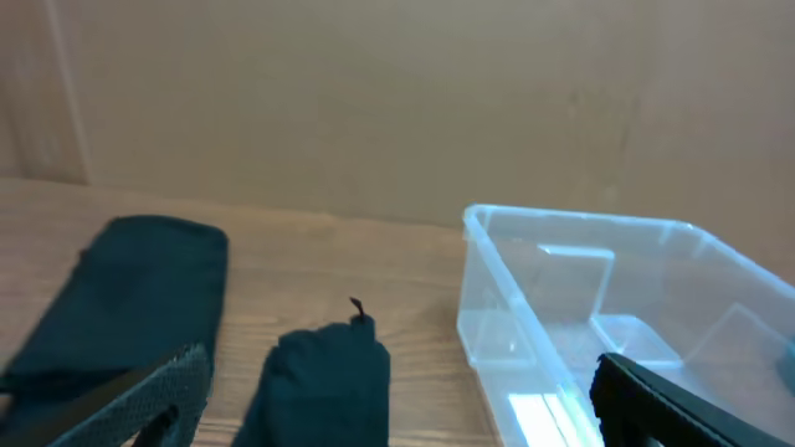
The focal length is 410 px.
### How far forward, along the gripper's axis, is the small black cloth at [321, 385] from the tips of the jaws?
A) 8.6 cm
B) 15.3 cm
B) 15.3 cm

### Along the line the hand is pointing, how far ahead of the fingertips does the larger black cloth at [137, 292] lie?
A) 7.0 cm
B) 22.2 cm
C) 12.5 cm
B) 22.2 cm

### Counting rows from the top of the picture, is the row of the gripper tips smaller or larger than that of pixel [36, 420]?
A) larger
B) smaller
B) smaller

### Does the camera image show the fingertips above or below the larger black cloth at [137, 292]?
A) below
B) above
A) below

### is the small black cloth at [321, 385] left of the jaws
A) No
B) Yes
B) Yes

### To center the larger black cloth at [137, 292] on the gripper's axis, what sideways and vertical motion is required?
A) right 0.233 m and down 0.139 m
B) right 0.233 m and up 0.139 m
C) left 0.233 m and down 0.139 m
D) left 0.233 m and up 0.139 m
C) left 0.233 m and down 0.139 m

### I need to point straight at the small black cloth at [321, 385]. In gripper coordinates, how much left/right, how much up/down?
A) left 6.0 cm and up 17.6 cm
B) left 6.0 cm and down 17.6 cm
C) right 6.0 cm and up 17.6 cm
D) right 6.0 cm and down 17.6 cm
B) left 6.0 cm and down 17.6 cm

